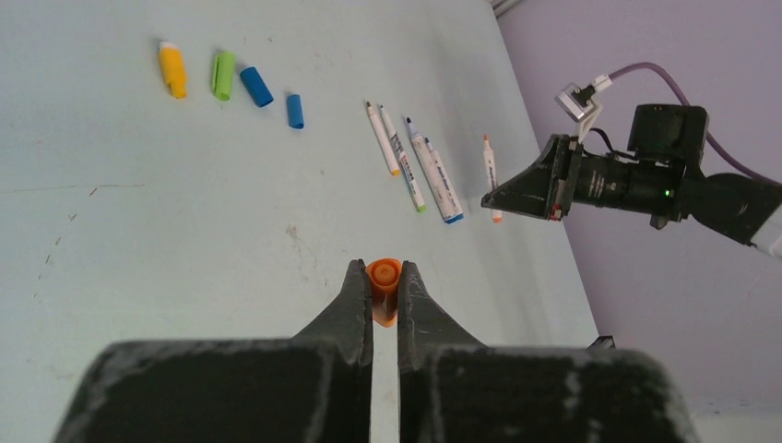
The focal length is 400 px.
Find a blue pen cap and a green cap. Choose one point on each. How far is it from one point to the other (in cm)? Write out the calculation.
Blue pen cap: pixel (251, 77), depth ≈ 33.1 cm
Green cap: pixel (223, 60), depth ≈ 31.8 cm
Difference in the image plane ≈ 2.0 cm
Depth difference = 33.1 - 31.8 = 1.3 cm
Straight-line distance = sqrt(difference in the image plane^2 + depth difference^2) = sqrt(2.0^2 + 1.3^2) = 2.4 cm
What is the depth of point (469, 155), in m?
0.58
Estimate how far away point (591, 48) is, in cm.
75.1
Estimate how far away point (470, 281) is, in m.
0.50
